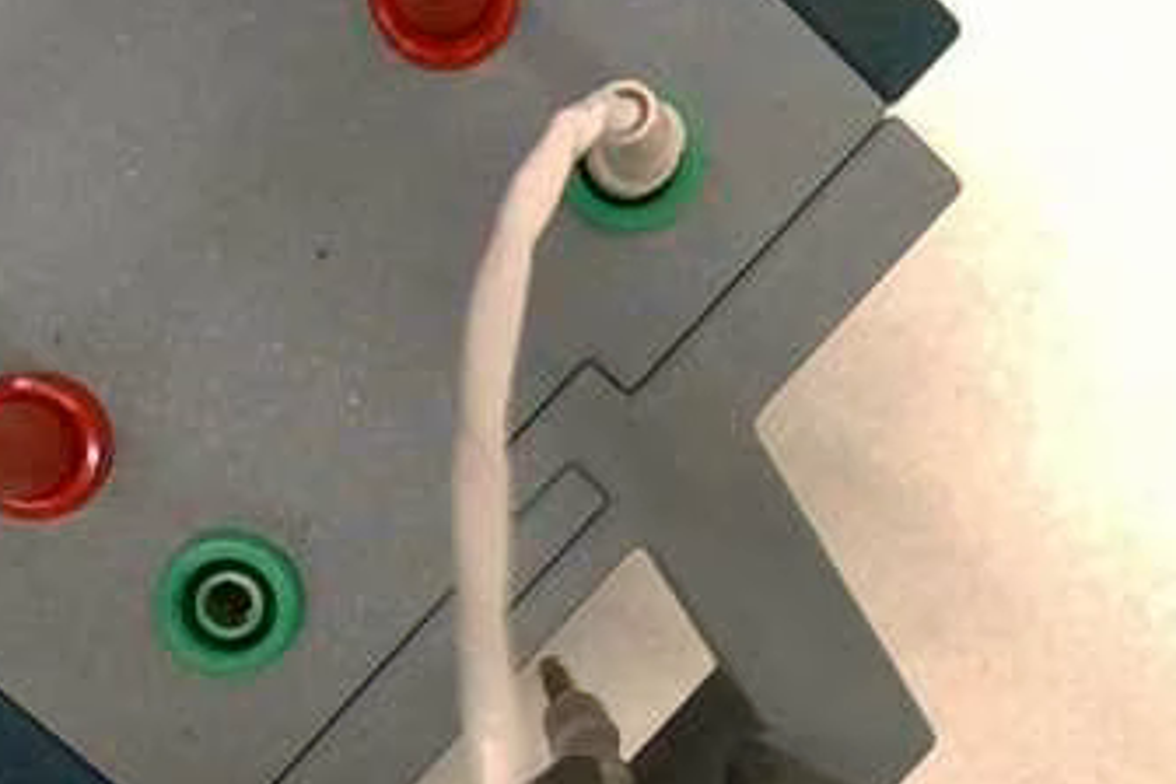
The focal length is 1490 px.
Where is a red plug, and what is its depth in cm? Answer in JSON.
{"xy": [1, 449], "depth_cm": 12.2}
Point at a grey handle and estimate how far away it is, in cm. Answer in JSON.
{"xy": [883, 705], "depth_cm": 15.0}
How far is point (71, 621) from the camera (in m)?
0.14
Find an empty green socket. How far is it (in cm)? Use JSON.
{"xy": [229, 607], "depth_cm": 14.5}
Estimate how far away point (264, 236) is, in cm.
13.9
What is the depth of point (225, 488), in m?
0.14
